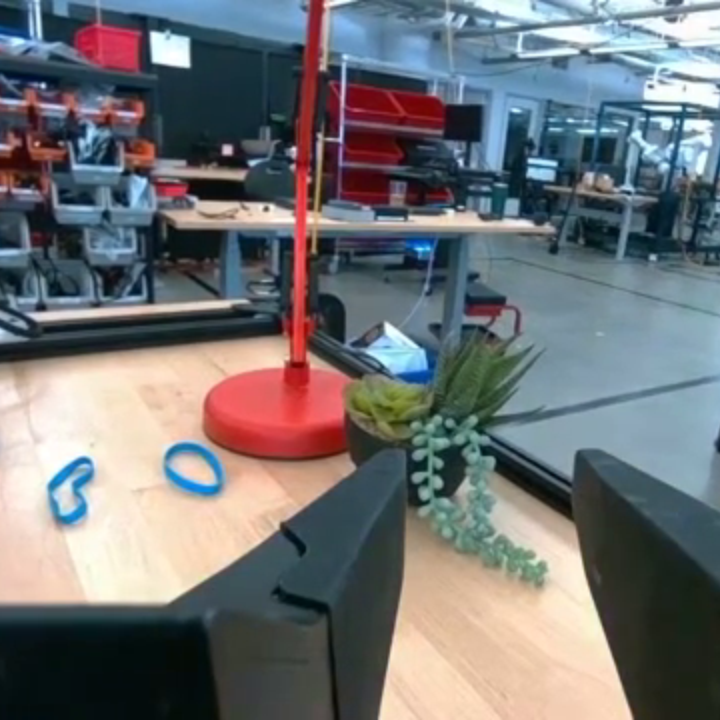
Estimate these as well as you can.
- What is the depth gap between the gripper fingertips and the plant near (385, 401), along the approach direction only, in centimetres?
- Estimated 31.2 centimetres.
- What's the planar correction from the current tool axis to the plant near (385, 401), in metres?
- It's 0.039 metres to the left and 0.126 metres down in the gripper's frame.
